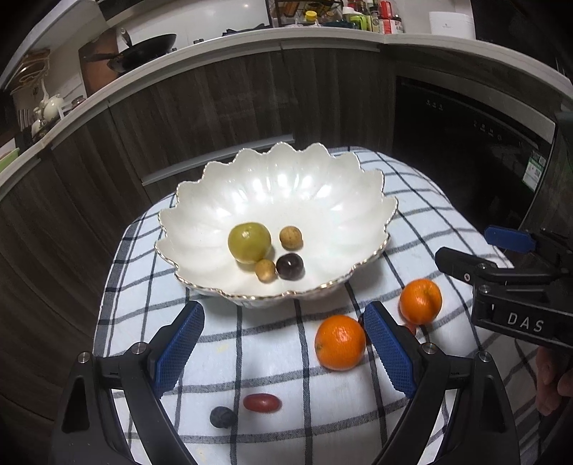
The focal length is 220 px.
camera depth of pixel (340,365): 14cm
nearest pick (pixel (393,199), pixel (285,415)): Pixel (285,415)
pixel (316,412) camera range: 14cm
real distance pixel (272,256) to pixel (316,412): 17cm
